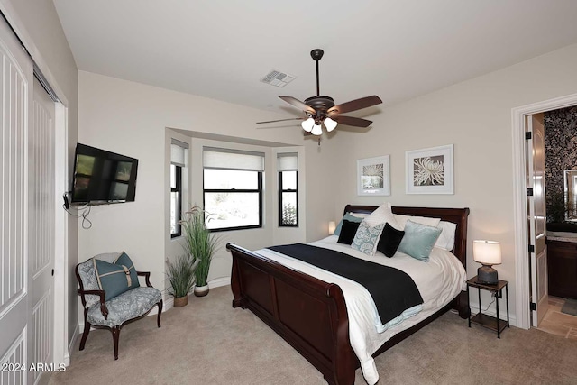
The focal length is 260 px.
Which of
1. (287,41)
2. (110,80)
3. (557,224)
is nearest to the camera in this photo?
(287,41)

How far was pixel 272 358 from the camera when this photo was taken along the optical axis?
2.42m

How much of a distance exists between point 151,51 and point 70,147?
50.2 inches

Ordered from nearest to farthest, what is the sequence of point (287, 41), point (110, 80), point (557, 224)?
point (287, 41), point (110, 80), point (557, 224)

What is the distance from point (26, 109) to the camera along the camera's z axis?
1537 millimetres

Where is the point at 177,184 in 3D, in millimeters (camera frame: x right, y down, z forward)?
(-1764, -129, 4094)

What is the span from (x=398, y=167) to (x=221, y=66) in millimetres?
3021

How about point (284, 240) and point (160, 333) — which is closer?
point (160, 333)

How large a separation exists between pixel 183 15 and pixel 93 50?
123 cm

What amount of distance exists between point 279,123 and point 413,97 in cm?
220

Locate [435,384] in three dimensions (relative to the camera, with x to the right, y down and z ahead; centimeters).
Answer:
(117, 152, 205)

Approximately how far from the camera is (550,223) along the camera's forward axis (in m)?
3.92

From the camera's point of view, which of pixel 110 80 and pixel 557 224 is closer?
pixel 110 80

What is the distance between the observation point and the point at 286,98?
2275mm

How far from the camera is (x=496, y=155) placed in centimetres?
313

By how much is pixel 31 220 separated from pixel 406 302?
2881mm

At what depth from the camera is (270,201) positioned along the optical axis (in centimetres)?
500

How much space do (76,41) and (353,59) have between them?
109 inches

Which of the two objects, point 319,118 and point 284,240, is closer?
point 319,118

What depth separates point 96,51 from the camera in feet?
8.67

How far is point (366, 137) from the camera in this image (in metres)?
4.71

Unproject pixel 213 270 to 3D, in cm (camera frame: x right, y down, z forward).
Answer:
(-127, 133, 437)

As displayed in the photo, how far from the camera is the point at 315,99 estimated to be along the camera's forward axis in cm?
240
